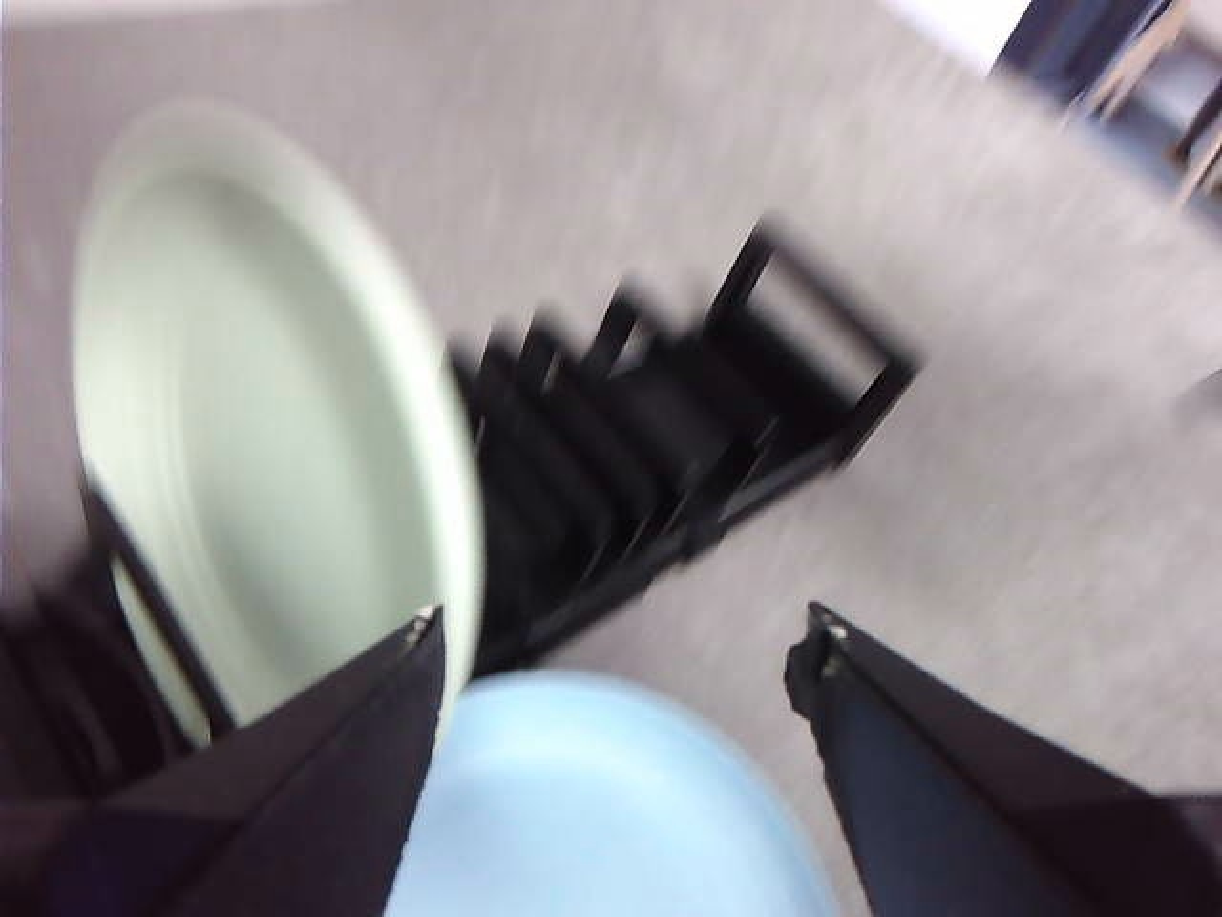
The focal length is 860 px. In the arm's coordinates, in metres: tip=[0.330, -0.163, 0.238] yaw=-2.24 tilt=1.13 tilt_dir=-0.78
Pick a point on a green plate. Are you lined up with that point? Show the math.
Green plate: at (251, 381)
Spot straight below the gripper: below the picture
Gap right in the picture ≈ -0.098 m
Gap up in the picture ≈ 0.132 m
Picture right, in the arm's axes = (cos(yaw), sin(yaw)) = (cos(-2.24), sin(-2.24)) = (-0.620, -0.784)
Picture up, in the arm's axes = (-sin(yaw), cos(yaw)) = (0.784, -0.620)
Move = gap right · picture right + gap up · picture up = -0.098 · (-0.620, -0.784) + 0.132 · (0.784, -0.620) = (0.164, -0.005) m
New position = tip + move = (0.330, -0.163) + (0.164, -0.005) = (0.494, -0.168) m
Length of the move = √(0.164² + (-0.005)²) = 0.164 m
Lined up (within 0.02 m)? 0.164 ≥ 0.02, so no
